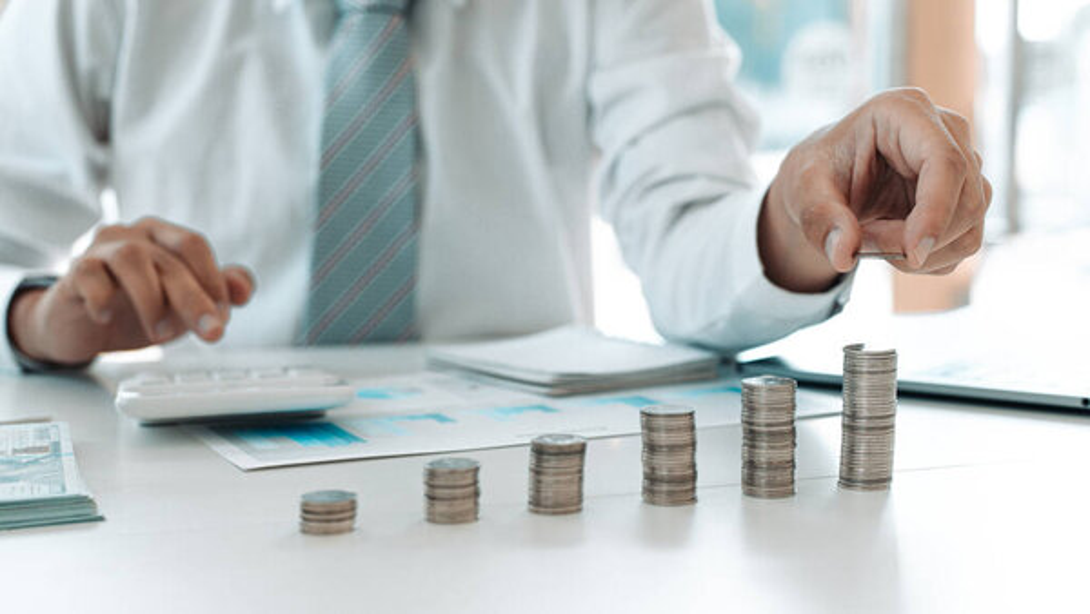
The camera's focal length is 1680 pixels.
Need the printed chart paper near <467, 422>'s length.
[A] 11.9 inches [B] 24.9 inches
[A] 11.9 inches
quick check: the stack of paper near <574, 360> or the white calculator closer to cam?
[A] the white calculator [B] the stack of paper
[A] the white calculator
Estimate how far from the lens the printed chart paper near <467, 422> is.
[A] 31.4 inches [B] 15.3 inches
[A] 31.4 inches
